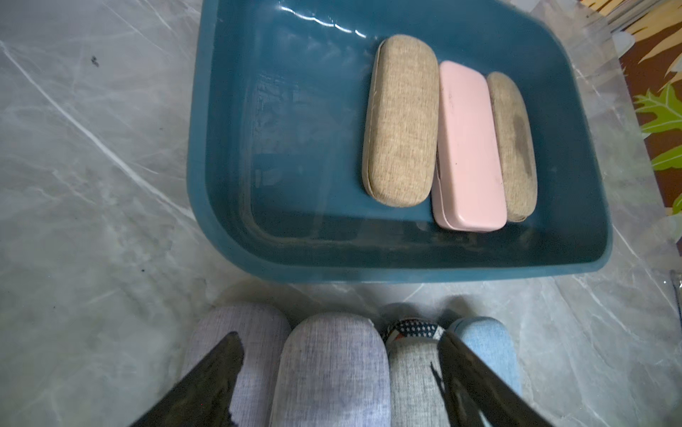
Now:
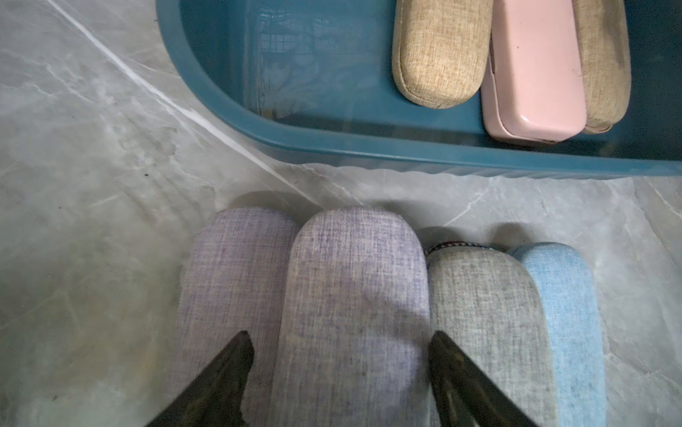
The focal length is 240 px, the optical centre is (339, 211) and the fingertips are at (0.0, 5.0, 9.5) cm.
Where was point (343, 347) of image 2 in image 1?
out of view
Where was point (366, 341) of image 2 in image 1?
out of view
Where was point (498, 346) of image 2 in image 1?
[439, 425]
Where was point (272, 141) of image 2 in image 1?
[268, 277]
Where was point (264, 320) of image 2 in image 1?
[253, 413]
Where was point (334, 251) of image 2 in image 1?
[318, 361]
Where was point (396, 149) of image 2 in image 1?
[367, 276]
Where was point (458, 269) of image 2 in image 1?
[410, 362]
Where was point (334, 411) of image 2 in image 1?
out of view
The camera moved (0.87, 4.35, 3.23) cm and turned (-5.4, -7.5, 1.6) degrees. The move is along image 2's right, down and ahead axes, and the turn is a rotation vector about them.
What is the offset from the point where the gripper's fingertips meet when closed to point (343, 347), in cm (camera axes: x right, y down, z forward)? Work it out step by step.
Match in image 1: out of view, so can't triangulate
Estimated depth ≈ 8.4 cm
Right of the camera ≈ 0.1 cm
Down from the camera ≈ 4.5 cm
From the fingertips = (right, down, depth) - fingertips = (0.1, 4.5, 8.4) - (0.0, 5.0, 9.5) = (0.1, -0.5, -1.1) cm
Between the fingers? maybe
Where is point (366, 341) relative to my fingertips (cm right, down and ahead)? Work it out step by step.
Match in image 1: out of view, so can't triangulate
Estimated depth ≈ 8.5 cm
Right of the camera ≈ 1.0 cm
Down from the camera ≈ 4.3 cm
From the fingertips = (right, down, depth) - fingertips = (1.0, 4.3, 8.5) - (0.0, 5.0, 9.5) = (1.0, -0.7, -1.0) cm
Between the fingers? maybe
